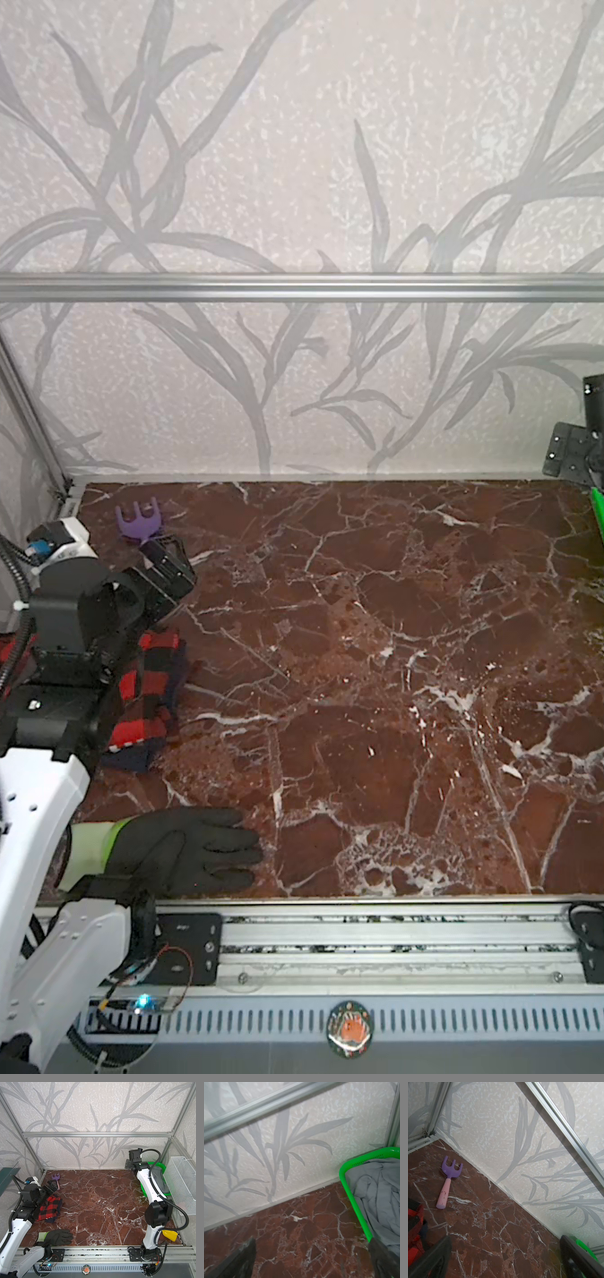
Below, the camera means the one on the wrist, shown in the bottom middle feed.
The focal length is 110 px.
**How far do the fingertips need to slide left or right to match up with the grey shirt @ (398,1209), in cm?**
30.2 cm right

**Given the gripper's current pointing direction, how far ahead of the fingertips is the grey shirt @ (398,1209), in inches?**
9.2 in

